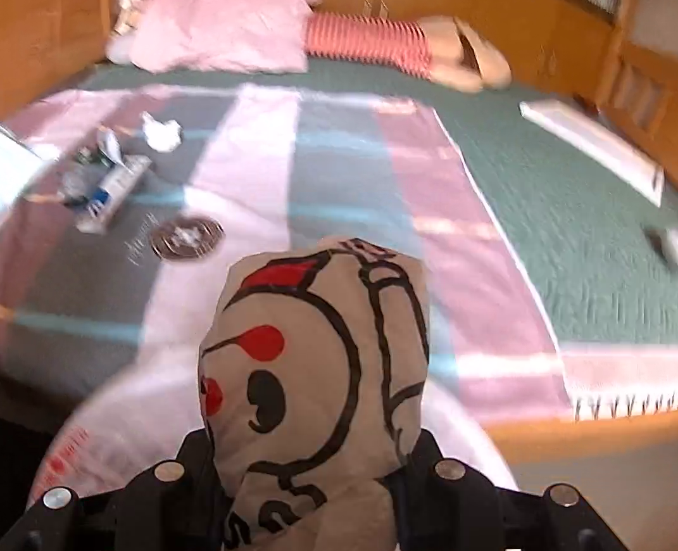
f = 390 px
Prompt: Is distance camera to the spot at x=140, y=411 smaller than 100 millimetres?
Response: No.

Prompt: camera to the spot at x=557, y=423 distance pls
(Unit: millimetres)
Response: Around 320 millimetres.

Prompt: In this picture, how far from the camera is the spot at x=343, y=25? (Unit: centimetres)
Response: Around 103.3 centimetres.

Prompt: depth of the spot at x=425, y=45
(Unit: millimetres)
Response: Around 1052 millimetres.

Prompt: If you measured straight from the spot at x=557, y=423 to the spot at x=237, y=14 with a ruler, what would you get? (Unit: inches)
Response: Around 45.4 inches.

